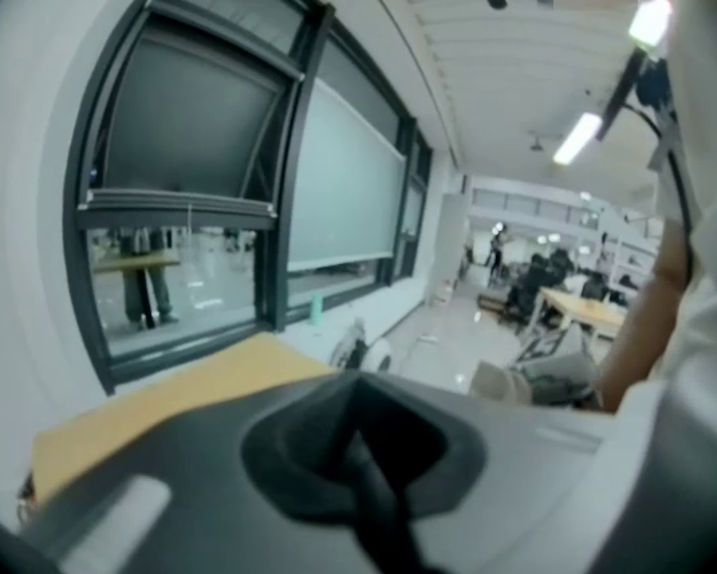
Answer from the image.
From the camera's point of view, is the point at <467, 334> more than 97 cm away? yes
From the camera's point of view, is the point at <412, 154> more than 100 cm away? yes
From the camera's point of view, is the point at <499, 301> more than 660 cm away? no
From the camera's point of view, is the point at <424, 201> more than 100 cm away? yes
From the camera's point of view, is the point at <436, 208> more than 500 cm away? no
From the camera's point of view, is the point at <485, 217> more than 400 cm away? yes
